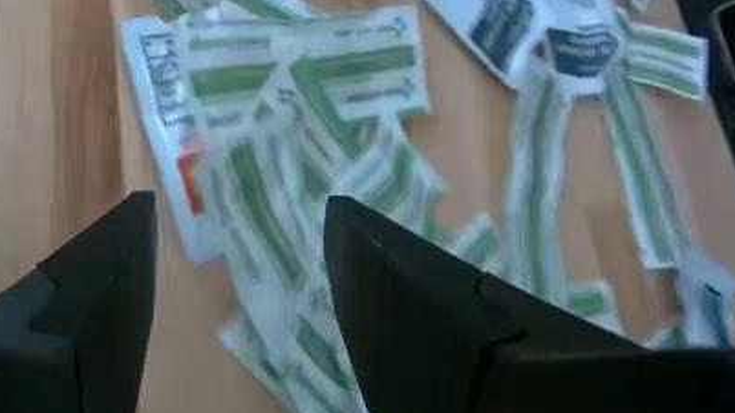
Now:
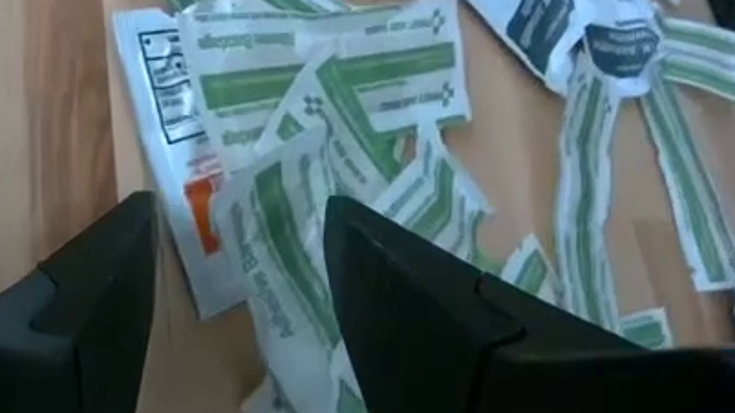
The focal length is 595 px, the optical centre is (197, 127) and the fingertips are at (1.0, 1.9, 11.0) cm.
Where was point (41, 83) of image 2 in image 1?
[64, 77]
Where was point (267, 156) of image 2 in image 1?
[244, 136]
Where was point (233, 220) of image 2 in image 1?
[214, 185]
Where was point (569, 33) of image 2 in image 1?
[529, 37]
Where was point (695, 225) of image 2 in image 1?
[646, 209]
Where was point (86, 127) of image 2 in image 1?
[99, 112]
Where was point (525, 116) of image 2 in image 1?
[483, 109]
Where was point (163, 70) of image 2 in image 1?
[160, 67]
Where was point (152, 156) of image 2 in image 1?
[151, 135]
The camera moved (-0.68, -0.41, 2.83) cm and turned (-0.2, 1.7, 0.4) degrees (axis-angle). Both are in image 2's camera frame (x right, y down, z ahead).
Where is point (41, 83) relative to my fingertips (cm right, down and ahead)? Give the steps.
In image 1: (64, 77)
Lens distortion: small
With the camera's turn undone = (64, 77) rotated by (0.2, -1.7, -0.4) degrees = (45, 76)
Shift in y = 76 − 83 = -7 px, too small to triangulate
Depth by eye ≈ 11.0 cm
Right of the camera = (x − centre x) × depth / focal length = (41 − 197) × 11.0 / 595 = -2.9 cm
Down from the camera = (y − centre y) × depth / focal length = (83 − 127) × 11.0 / 595 = -0.8 cm
From the fingertips = (right, down, depth) − fingertips = (-2.9, -0.8, 11.0) − (1.0, 1.9, 11.0) = (-3.9, -2.7, 0.0) cm
Between the fingers? no
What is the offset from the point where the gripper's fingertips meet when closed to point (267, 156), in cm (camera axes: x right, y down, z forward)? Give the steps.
In image 1: (244, 136)
Lens distortion: small
With the camera's turn undone = (244, 136) rotated by (0.2, -1.7, -0.4) degrees = (226, 134)
Shift in x = 226 − 267 = -41 px
Pixels from centre = 226 − 197 = 29 px
Depth = (focal length × move right − pixels from centre × move ahead) / shift = (595 × (-0.68) − 29 × 2.83) / (-41) = (-404.6 − 82.07) / (-41) = -486.67 / (-41) = 11.9 cm
Right of the camera = (x − centre x) × depth / focal length = (267 − 197) × 11.9 / 595 = 1.4 cm
Down from the camera = (y − centre y) × depth / focal length = (156 − 127) × 11.9 / 595 = 0.6 cm
From the fingertips = (right, down, depth) − fingertips = (1.4, 0.6, 11.9) − (1.0, 1.9, 11.0) = (0.4, -1.3, 0.9) cm
Between the fingers? maybe
